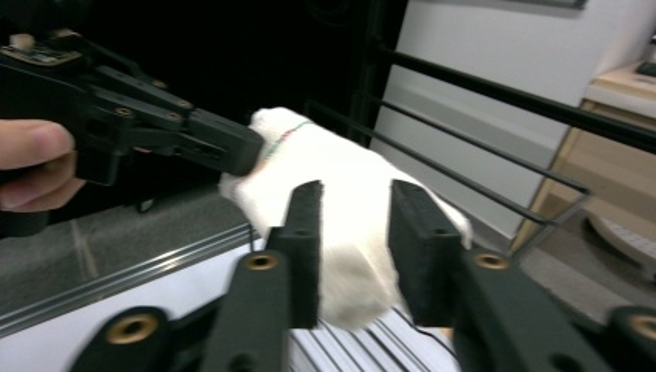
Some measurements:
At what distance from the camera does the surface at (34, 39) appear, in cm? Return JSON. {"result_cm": 15.2}
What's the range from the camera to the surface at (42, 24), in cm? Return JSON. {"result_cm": 15.7}
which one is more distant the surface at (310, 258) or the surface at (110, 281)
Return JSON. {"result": "surface at (110, 281)"}
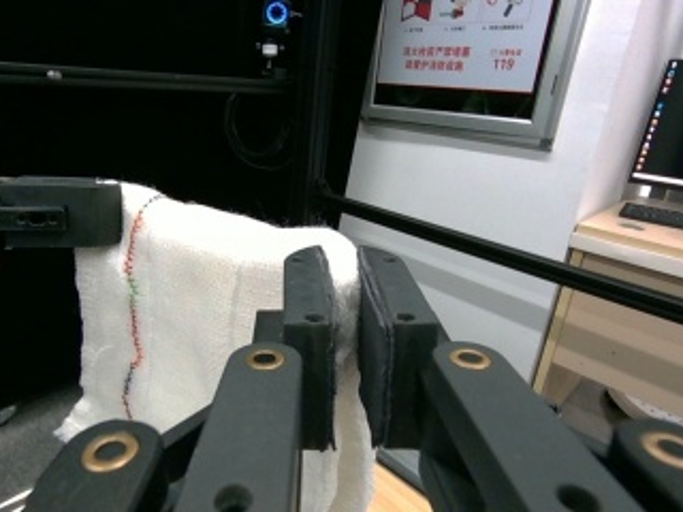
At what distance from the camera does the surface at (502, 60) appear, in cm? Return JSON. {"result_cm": 125.8}
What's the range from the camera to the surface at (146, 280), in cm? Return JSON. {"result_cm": 17.0}
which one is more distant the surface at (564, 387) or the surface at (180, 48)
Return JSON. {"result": "surface at (564, 387)"}
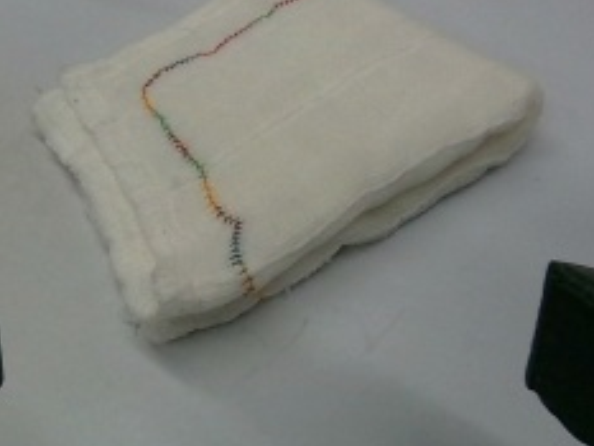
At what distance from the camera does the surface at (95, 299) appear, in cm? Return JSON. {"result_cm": 16.8}
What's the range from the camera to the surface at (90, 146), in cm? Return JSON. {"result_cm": 19.7}
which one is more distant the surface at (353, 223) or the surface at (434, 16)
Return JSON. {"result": "surface at (434, 16)"}
